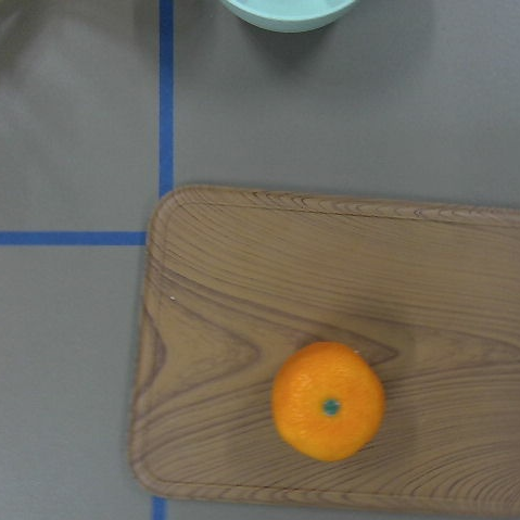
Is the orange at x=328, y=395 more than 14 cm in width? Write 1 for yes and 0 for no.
0
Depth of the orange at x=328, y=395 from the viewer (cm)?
30.9 cm.
